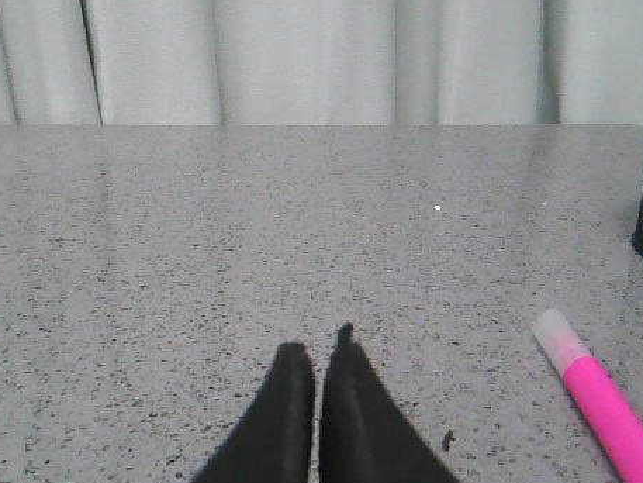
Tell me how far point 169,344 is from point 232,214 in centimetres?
14.5

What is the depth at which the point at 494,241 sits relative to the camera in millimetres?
400

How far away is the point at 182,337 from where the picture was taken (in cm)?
30.6

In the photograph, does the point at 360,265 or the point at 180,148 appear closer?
the point at 360,265

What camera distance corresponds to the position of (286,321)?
0.319m

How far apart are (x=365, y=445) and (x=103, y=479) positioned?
17.5 centimetres

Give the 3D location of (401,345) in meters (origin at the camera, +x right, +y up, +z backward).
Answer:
(0.035, -0.045, -0.303)

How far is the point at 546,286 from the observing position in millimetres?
352

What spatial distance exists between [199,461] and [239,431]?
0.542ft

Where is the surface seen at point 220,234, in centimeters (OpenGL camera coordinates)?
(-5.9, 0.4, -40.4)

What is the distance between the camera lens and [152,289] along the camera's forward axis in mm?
344

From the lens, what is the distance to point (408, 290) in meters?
0.346

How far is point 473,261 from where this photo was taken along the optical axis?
1.239 feet

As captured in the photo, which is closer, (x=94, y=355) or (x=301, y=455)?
(x=301, y=455)

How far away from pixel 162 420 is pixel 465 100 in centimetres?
45.5

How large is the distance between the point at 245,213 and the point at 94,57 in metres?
0.260

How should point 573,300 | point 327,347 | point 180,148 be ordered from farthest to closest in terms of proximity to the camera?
1. point 180,148
2. point 573,300
3. point 327,347

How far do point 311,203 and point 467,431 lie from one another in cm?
22.6

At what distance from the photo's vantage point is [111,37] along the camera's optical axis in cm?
58.1

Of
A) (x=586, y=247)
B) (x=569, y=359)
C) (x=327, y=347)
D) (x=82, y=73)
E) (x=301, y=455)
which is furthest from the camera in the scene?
(x=82, y=73)

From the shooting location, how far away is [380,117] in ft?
2.060

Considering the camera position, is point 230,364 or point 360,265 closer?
point 230,364

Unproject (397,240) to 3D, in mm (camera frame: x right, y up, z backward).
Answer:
(44, 1, -401)
